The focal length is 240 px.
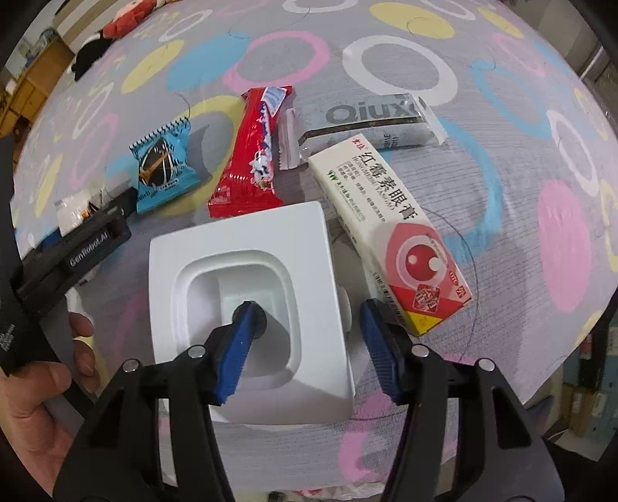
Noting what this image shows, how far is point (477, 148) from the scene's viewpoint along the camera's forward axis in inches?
4.98

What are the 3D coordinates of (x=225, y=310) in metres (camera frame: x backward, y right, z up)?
(-0.124, -0.047, -0.035)

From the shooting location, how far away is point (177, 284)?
0.334 ft

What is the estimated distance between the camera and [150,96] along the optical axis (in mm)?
179

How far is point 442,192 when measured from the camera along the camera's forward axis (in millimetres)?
124

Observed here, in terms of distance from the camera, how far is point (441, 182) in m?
0.12

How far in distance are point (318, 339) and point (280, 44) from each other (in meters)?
0.25

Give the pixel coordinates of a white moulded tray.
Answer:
(247, 251)

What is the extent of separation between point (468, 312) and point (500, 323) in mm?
28

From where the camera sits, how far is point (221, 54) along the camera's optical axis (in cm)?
17.7

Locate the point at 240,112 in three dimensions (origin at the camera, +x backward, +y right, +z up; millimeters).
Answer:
(-155, -52, 103)

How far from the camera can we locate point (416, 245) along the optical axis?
95 mm

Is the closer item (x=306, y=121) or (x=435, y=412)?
(x=435, y=412)

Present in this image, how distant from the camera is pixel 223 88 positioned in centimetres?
16.3

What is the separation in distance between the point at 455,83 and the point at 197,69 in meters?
0.25

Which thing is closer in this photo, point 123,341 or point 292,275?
point 292,275

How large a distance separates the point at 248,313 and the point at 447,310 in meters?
0.09

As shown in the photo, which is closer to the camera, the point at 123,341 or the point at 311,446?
the point at 311,446
